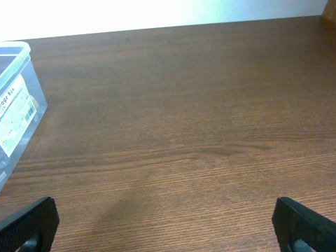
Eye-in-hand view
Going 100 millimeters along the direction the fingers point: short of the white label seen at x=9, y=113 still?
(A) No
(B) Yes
B

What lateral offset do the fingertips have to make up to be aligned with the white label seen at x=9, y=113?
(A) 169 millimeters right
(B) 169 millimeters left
B

